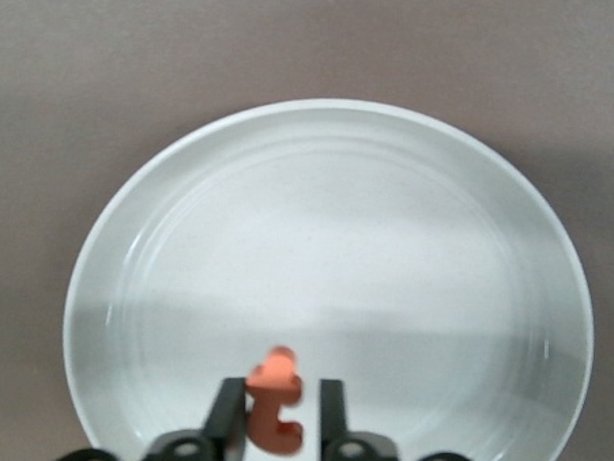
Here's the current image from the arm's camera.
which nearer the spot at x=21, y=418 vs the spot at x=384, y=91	the spot at x=384, y=91
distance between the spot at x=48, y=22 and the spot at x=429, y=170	15.0 centimetres
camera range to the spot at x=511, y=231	19.1 centimetres
